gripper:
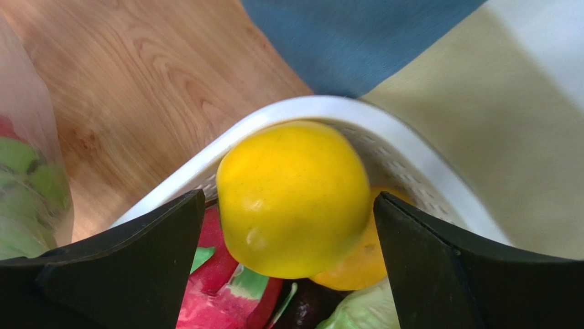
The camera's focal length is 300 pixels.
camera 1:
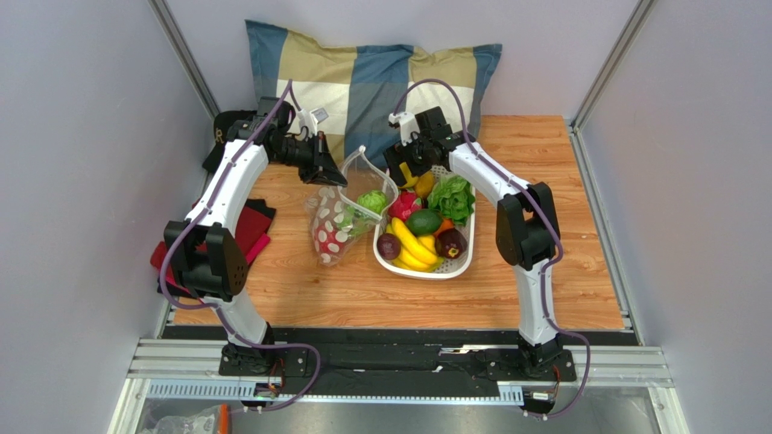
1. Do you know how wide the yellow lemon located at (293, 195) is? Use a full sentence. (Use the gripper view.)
A gripper closing on the yellow lemon located at (293, 195) needs an opening of about 6.6 cm.
